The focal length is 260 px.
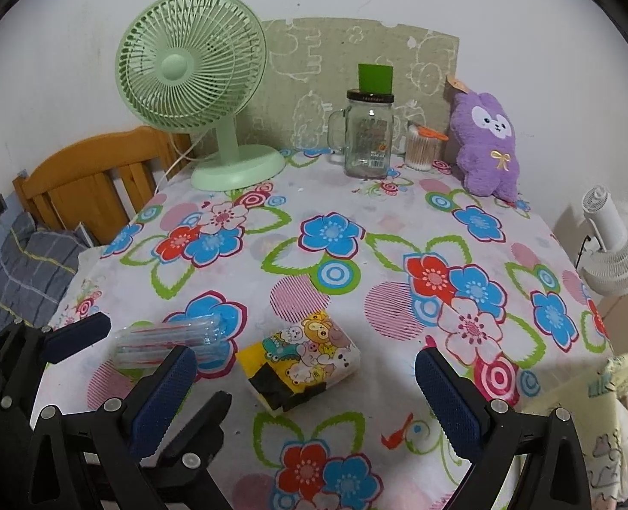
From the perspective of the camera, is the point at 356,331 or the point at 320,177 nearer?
the point at 356,331

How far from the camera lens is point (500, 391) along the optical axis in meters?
0.15

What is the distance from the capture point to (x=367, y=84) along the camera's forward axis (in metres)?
0.32

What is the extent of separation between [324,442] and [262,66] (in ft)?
1.26

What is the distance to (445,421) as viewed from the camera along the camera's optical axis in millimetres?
74

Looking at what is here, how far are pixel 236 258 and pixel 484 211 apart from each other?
36.4 cm

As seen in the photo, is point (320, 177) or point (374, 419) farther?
point (320, 177)

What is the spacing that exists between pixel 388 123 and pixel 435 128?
7.65 inches

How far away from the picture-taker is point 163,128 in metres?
0.30

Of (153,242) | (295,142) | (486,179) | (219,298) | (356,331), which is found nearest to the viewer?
(356,331)

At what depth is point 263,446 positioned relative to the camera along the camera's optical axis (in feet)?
0.45

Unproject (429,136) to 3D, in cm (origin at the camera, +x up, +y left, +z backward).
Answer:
(19.6, -18.9, -37.2)

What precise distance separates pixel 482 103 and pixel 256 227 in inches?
18.39

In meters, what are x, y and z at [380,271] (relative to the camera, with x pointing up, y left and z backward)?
(-0.016, -0.065, -0.255)

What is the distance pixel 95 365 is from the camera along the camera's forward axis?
17.0 centimetres

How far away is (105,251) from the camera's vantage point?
0.29m

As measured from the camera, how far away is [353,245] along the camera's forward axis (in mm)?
285
